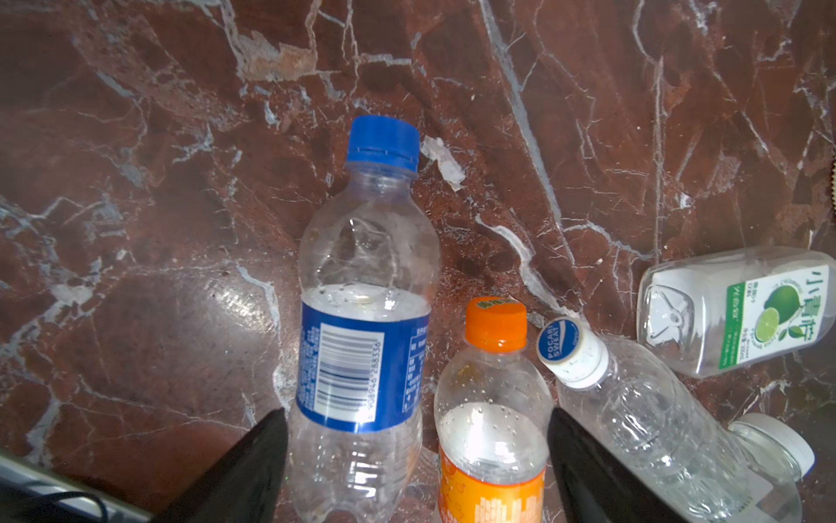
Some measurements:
> If an outpainting tool extended the scene outward past the orange-capped bottle at 493,408, away from the blue-capped bottle at 362,326, which border would grow, right or left?
(A) right
(B) left
A
> Pushing the orange-capped bottle at 493,408 in a straight line until it touches the blue-capped bottle at 362,326: which way does the orange-capped bottle at 493,408 travel in the camera's view, right or left?
(A) left
(B) right
A
